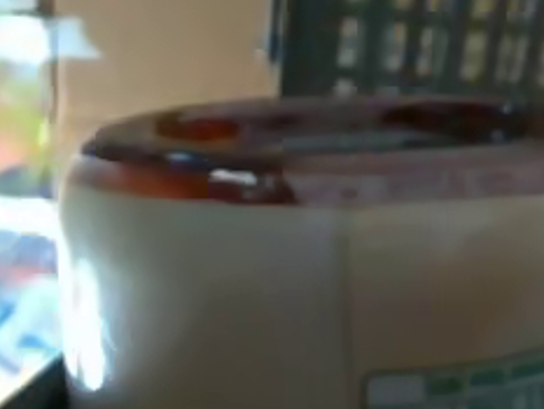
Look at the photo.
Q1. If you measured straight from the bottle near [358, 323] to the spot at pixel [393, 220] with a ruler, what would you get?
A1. 0.9 centimeters

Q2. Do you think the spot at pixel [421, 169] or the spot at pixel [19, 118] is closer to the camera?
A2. The spot at pixel [421, 169]

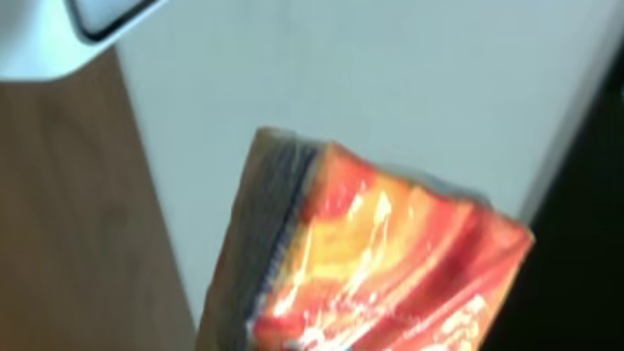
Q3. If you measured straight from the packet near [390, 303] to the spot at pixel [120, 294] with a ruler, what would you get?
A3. 48.7 centimeters

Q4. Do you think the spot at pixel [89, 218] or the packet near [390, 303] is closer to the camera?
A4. The packet near [390, 303]

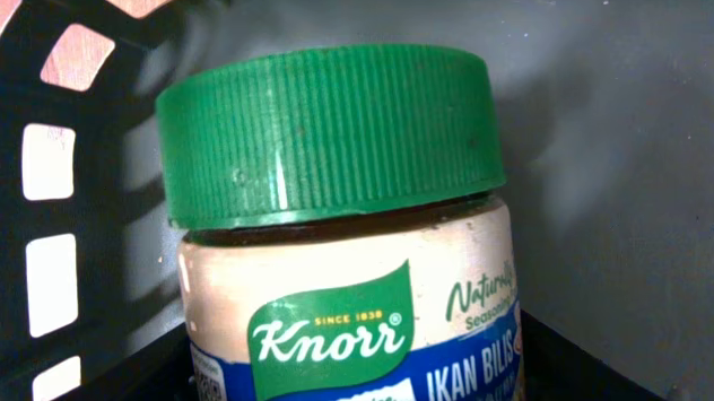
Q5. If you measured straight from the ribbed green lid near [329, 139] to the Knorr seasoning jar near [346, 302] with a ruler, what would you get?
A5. 2.5 centimeters

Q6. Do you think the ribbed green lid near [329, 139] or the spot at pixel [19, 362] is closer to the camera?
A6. The ribbed green lid near [329, 139]

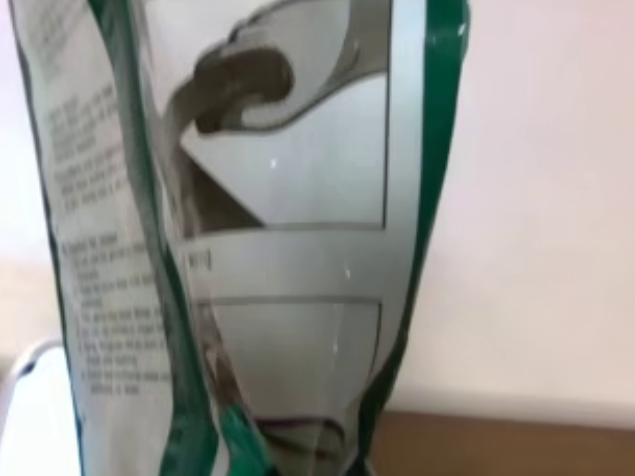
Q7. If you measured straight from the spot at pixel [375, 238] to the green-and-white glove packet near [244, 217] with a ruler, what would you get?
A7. 1.7 centimeters

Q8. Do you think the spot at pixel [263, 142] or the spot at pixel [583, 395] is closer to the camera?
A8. The spot at pixel [263, 142]

